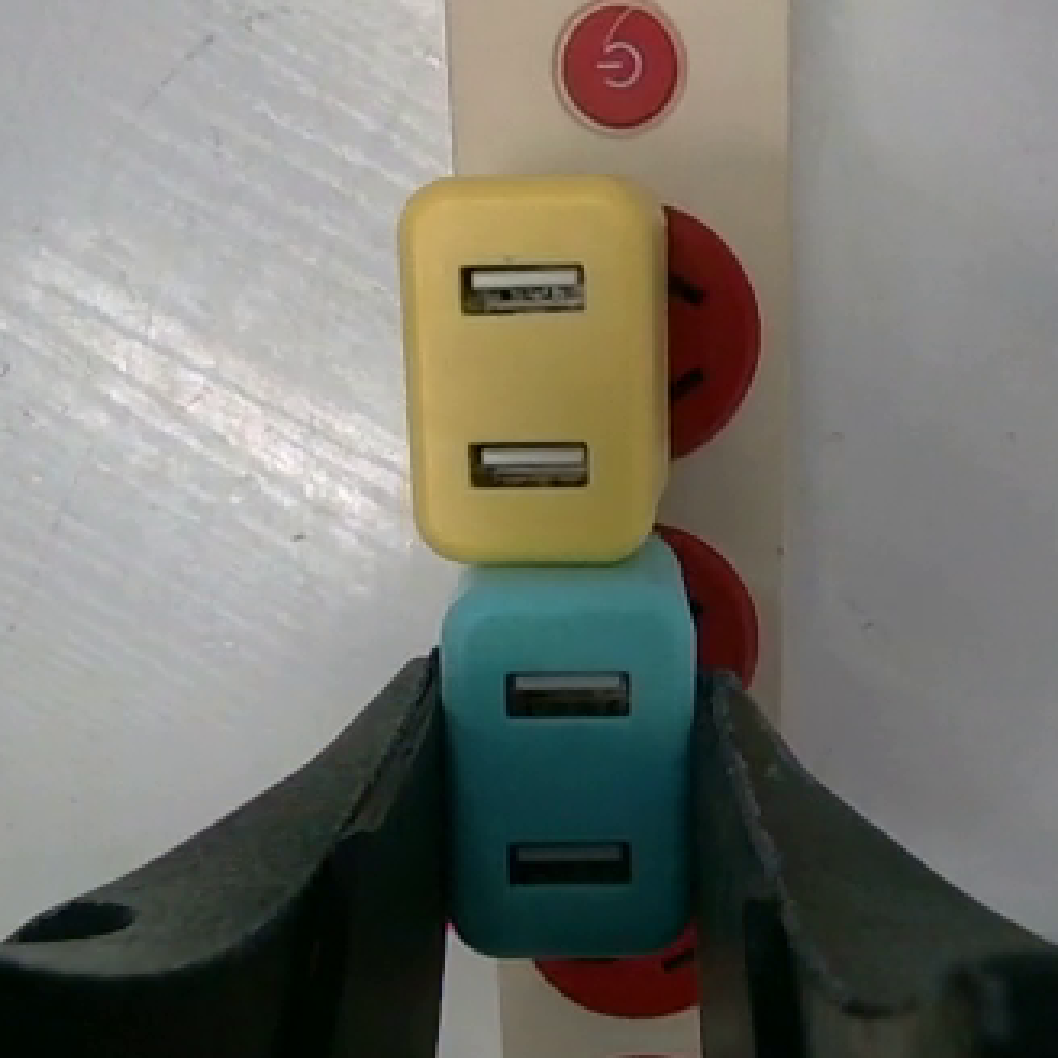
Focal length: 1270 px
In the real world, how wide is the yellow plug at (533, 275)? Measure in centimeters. about 2.6 cm
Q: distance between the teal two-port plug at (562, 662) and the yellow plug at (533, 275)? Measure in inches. about 1.5 in
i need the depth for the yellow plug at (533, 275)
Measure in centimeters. about 12.4 cm
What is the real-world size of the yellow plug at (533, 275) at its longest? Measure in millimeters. about 38 mm
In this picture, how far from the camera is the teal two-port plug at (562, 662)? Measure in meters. about 0.129 m
